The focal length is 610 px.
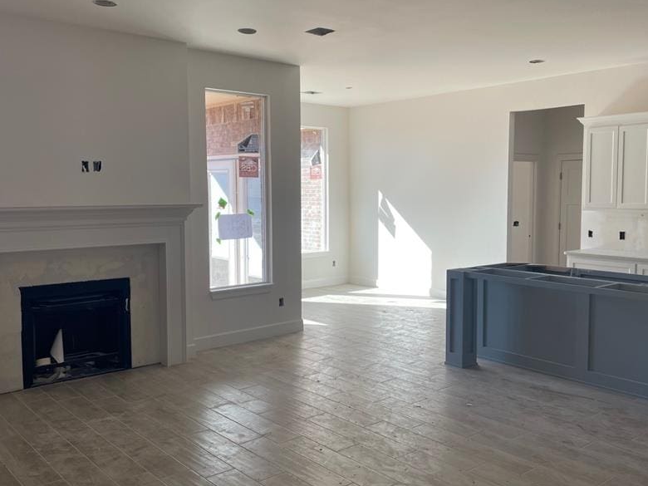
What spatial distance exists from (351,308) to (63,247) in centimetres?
423

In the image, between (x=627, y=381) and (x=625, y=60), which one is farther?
(x=625, y=60)

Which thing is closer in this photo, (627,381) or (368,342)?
(627,381)

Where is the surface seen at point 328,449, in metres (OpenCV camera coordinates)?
(0.03, 1.28, 3.76)

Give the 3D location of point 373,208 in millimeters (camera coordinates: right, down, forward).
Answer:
(820, -562, 10112)

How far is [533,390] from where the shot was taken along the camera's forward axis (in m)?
4.82

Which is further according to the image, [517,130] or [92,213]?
[517,130]

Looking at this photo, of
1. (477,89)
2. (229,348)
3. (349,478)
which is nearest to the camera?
(349,478)

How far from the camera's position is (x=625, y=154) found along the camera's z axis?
643cm

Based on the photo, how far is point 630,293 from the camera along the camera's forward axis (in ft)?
14.6

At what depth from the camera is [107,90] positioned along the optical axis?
5268mm

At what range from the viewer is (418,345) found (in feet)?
20.8

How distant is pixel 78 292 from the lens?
17.4ft

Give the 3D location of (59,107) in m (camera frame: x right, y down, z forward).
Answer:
(-2.16, -1.10, 5.02)

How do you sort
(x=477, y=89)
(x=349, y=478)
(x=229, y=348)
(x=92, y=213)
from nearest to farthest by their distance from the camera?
(x=349, y=478)
(x=92, y=213)
(x=229, y=348)
(x=477, y=89)

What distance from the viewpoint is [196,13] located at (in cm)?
475

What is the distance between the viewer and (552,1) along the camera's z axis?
4.43 meters

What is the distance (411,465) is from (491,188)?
5453 mm

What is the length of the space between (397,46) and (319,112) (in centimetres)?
428

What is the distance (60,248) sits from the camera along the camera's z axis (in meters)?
5.03

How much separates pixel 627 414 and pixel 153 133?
4.48 metres

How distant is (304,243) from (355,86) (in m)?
3.01

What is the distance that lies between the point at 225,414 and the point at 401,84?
17.0ft
